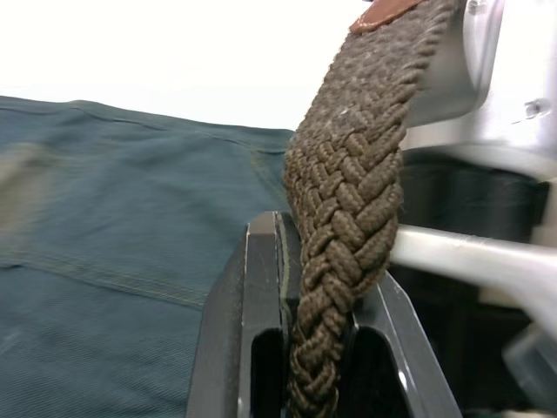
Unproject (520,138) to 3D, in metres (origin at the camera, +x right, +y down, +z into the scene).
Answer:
(0.062, -0.018, 0.086)

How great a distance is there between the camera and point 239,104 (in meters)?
0.346

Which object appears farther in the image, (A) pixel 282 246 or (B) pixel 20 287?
(B) pixel 20 287

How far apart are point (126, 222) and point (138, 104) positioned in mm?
149

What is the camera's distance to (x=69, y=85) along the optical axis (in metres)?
0.346

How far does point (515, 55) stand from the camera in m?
0.085

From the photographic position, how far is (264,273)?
66 millimetres

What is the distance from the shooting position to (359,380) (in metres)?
0.061

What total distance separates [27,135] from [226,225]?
7.55 inches

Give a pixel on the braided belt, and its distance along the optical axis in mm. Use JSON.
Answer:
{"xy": [344, 219], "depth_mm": 60}

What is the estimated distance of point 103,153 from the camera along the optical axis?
27.8 centimetres

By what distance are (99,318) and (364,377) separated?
0.583 ft

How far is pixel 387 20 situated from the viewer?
83mm

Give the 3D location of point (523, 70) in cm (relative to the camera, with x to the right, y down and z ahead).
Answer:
(6.2, -3.5, 8.5)

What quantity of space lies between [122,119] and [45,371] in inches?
8.43

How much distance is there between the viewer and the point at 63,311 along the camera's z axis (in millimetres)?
192

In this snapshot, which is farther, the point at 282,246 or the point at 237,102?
the point at 237,102

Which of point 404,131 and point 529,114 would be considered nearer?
point 404,131
